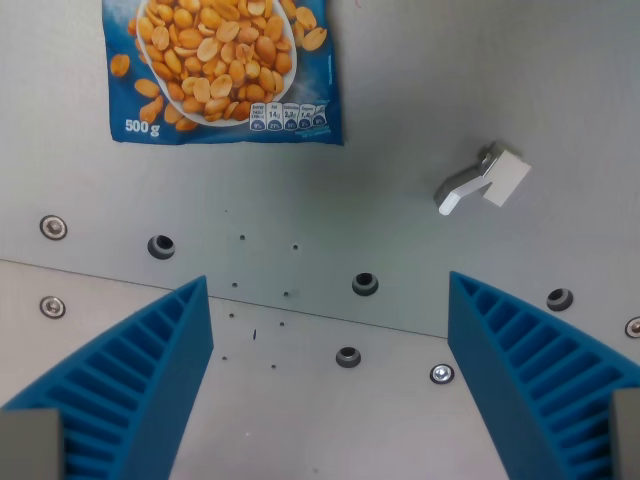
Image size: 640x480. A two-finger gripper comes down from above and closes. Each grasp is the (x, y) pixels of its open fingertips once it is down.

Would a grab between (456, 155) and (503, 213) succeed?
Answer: Yes

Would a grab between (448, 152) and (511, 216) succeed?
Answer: Yes

